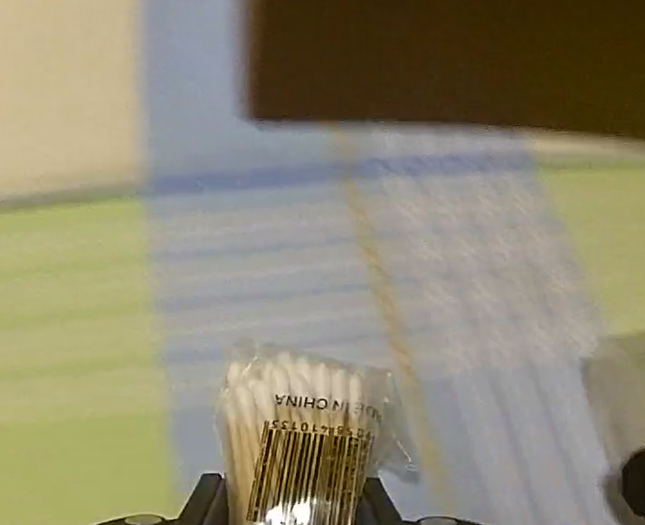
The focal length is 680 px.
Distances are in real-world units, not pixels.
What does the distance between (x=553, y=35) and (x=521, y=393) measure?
0.117 metres

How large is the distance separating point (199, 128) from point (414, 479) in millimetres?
145

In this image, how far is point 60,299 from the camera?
198mm

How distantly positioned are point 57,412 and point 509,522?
0.134 meters

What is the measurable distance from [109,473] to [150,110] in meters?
0.136

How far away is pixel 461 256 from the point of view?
0.229 meters

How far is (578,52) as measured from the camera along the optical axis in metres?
0.213

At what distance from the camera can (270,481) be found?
13.8cm

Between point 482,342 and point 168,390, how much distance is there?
99 millimetres

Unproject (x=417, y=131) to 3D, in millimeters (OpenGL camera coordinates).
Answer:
(37, 51, -257)

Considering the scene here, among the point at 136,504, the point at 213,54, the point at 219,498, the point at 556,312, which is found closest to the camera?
the point at 219,498

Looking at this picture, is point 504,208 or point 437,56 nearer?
point 437,56

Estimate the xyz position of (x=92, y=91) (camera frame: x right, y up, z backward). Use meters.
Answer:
(-0.088, 0.068, -0.246)

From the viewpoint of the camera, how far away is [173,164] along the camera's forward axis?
23.2cm

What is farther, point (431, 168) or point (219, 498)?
point (431, 168)

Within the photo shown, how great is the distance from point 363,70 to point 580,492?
14.9 centimetres

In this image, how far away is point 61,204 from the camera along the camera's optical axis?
0.710 feet

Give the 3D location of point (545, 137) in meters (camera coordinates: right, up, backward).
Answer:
(0.093, 0.054, -0.269)

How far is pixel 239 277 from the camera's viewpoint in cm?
21.1

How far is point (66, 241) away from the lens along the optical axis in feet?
0.687

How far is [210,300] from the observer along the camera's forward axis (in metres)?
0.205

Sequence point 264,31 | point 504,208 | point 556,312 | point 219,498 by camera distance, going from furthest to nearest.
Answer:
point 504,208
point 556,312
point 264,31
point 219,498
